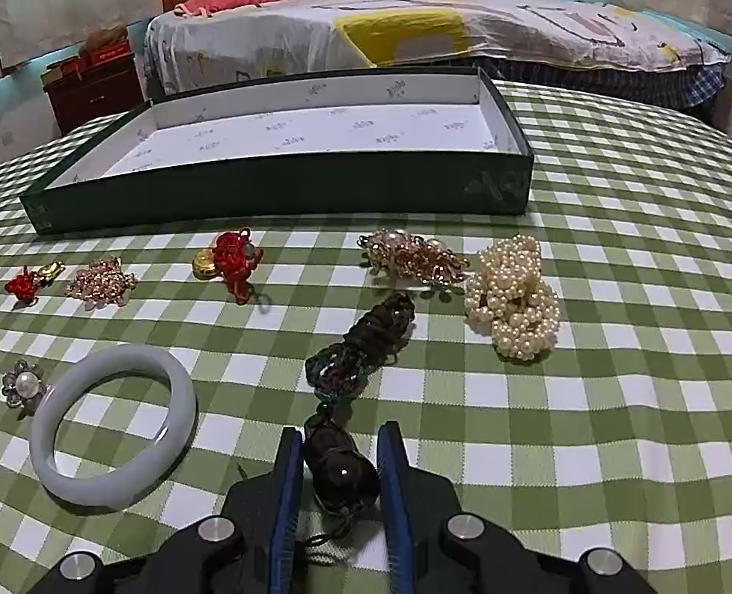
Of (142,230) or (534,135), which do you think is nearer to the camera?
(142,230)

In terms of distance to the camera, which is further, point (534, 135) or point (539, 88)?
point (539, 88)

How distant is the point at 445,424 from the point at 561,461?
0.039 m

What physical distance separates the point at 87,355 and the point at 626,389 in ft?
0.714

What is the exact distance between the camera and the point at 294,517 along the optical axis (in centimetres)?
8.5

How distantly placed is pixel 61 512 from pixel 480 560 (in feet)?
0.440

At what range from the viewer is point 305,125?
1.203 feet

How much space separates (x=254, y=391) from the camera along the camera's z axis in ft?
0.507

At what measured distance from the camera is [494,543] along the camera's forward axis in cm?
6.9

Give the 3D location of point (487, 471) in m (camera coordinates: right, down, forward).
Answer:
(0.036, 0.051, 0.125)

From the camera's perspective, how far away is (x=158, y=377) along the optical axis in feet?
0.529

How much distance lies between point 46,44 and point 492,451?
8.572ft

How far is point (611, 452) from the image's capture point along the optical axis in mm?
125

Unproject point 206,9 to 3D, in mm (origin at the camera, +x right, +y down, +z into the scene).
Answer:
(-706, -1349, 1726)

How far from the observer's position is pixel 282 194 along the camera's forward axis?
0.788ft

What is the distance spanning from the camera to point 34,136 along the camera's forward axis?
1.934 m

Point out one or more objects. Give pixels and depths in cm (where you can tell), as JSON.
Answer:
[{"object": "white bangle", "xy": [111, 426]}, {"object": "flower pearl brooch", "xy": [23, 384], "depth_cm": 14.6}, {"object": "table", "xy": [687, 415], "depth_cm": 13.0}, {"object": "dark round bead", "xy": [340, 472], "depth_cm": 10.5}, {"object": "dark cord necklace", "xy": [362, 341]}]
